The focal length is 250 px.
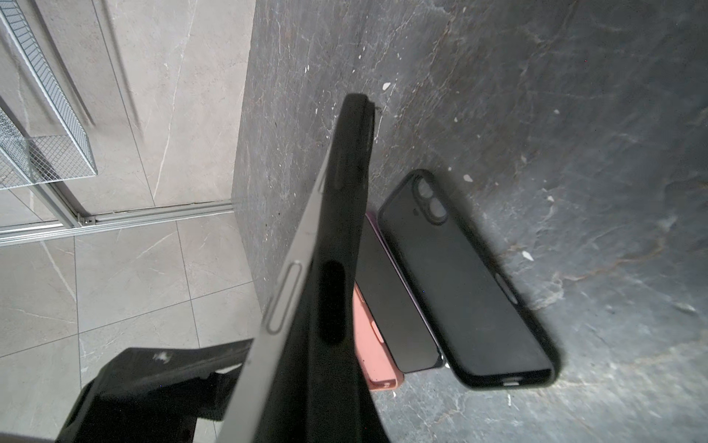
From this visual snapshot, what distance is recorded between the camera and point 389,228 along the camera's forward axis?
0.237 meters

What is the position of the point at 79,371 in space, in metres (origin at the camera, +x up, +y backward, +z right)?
(-0.345, -0.608, -0.638)

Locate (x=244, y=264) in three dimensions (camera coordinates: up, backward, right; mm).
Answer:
(-140, -882, -335)

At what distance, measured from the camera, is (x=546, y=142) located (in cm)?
13.1

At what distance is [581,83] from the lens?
0.117 m

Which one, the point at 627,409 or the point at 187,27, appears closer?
the point at 627,409

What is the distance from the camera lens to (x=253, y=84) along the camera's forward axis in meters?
0.489

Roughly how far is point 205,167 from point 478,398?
80.1 cm

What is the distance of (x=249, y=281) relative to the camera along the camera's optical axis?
34.04 inches

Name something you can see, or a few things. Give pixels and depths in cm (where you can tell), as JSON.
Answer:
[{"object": "empty black case", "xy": [467, 292], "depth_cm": 18.2}, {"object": "black phone case", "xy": [333, 237]}]

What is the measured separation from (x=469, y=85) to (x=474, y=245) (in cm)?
9.8

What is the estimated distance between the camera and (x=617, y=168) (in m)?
0.112

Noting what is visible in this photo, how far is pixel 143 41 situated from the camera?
1.418ft

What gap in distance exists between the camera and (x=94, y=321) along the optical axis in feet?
2.160

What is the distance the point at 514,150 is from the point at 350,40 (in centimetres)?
18.6

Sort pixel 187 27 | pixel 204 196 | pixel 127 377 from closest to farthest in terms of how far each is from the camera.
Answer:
pixel 127 377
pixel 187 27
pixel 204 196

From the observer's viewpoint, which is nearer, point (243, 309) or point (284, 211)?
point (284, 211)

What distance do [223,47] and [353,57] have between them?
1.256 feet
